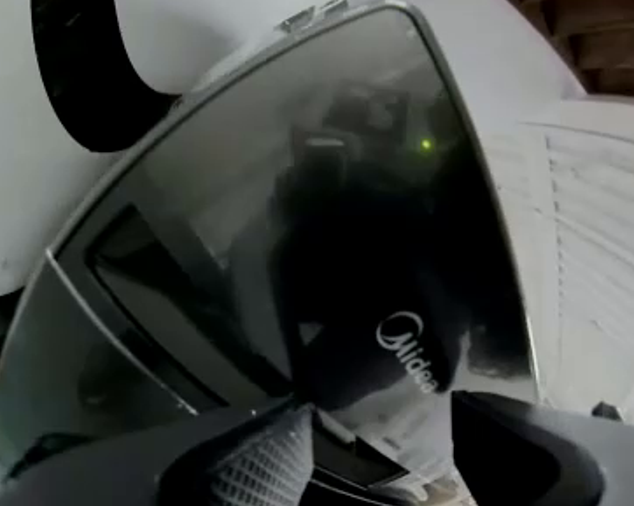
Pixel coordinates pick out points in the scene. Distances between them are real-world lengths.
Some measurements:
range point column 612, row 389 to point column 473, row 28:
4.30 m
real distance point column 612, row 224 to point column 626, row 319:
1.09 m
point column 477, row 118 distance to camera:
1.35 m
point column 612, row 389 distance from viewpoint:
1.80 m
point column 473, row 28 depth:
1.01 m
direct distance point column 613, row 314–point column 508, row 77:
2.61 m
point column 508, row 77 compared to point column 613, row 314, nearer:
point column 508, row 77
